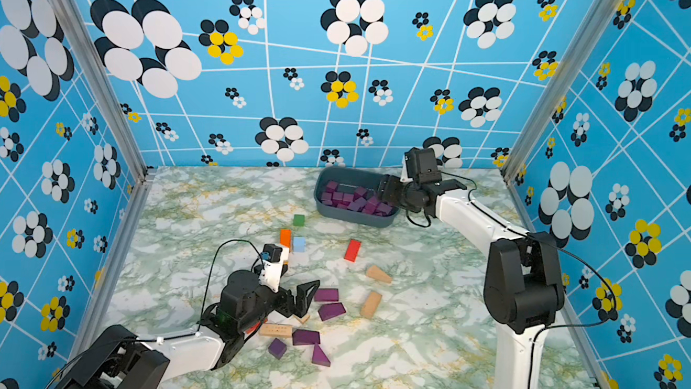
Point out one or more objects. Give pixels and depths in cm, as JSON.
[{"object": "purple cube", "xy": [277, 348], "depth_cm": 86.3}, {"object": "purple triangle block", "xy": [319, 357], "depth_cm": 84.5}, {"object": "red brick", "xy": [353, 246], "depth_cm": 105.8}]
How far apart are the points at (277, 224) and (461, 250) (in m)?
0.509
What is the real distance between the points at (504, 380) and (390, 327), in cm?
30.7
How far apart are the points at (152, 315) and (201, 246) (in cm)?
21.6
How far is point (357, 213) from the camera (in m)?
1.080
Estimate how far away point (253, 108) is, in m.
1.101
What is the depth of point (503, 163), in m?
1.242
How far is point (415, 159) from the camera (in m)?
0.818
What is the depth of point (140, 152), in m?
1.217
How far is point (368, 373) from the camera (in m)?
0.846
